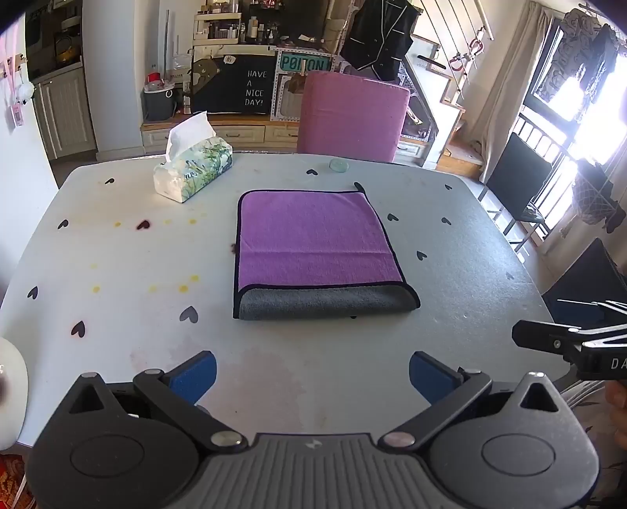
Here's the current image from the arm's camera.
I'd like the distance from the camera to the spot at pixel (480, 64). Its depth is about 1874 mm.
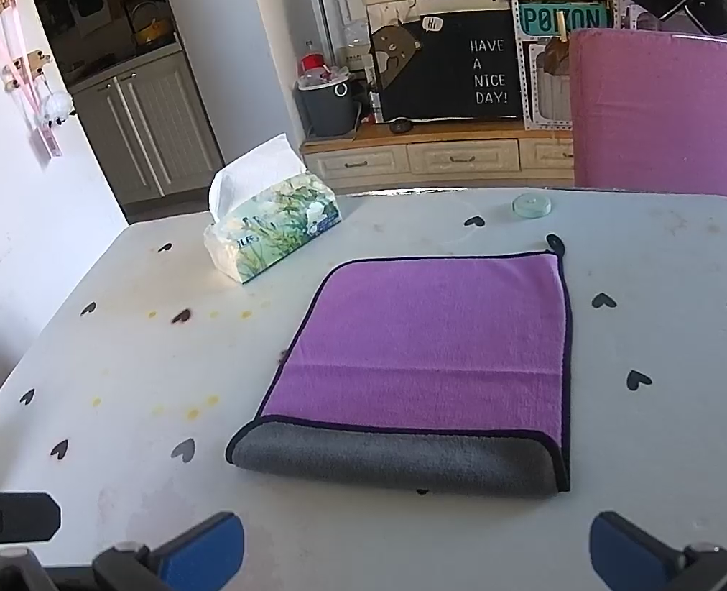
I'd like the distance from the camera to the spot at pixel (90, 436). Its depth is about 547 mm.
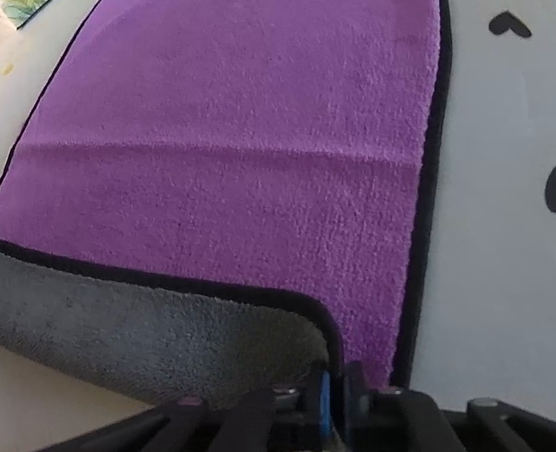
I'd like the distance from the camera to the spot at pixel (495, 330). Its depth is about 161 mm.
